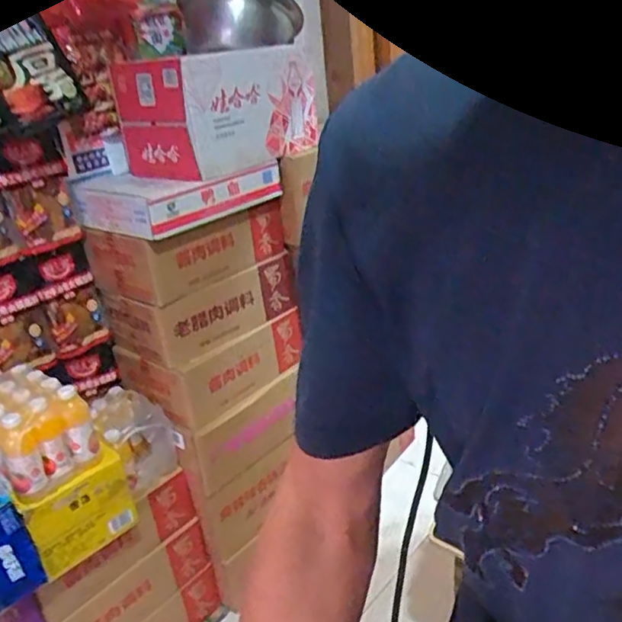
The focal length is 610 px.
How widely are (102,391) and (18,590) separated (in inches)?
17.85

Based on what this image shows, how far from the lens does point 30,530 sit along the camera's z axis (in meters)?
1.051

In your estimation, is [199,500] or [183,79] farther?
[199,500]

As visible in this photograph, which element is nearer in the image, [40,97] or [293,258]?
[40,97]

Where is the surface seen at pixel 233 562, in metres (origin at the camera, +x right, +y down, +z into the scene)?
(-0.182, 0.594, 1.437)

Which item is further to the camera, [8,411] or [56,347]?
[56,347]

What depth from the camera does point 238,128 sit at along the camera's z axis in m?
1.250

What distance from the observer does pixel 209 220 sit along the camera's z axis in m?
1.260

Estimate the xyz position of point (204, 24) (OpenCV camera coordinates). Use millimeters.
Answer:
(-222, -598, 1270)

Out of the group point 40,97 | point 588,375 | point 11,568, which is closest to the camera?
point 588,375

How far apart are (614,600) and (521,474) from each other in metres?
0.072

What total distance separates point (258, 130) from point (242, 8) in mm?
246

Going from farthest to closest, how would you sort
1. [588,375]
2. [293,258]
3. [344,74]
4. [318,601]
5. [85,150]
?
[344,74] → [293,258] → [85,150] → [318,601] → [588,375]

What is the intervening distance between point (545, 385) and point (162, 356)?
1069 millimetres

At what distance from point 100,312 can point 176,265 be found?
247 mm

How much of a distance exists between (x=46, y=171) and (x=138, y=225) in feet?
0.692

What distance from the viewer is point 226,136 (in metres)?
1.231

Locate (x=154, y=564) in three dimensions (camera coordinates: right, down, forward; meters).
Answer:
(-0.345, 0.559, 1.344)

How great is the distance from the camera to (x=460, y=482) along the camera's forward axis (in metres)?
0.309

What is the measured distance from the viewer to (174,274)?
4.047 ft

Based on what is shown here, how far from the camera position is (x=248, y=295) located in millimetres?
1380

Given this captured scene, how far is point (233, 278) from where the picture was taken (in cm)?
134.3

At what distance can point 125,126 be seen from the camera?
1.273 meters
